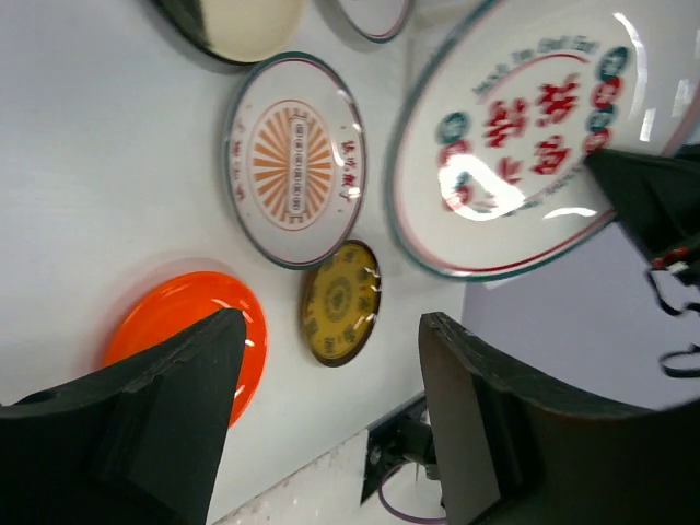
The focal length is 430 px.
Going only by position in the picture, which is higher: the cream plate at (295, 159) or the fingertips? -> The cream plate at (295, 159) is higher in the picture.
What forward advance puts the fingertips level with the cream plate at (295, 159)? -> 26.3 cm or so.
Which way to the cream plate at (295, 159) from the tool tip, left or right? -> Should be left.
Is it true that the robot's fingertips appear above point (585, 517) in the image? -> Yes.
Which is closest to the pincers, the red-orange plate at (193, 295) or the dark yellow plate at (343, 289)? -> My pick is the red-orange plate.
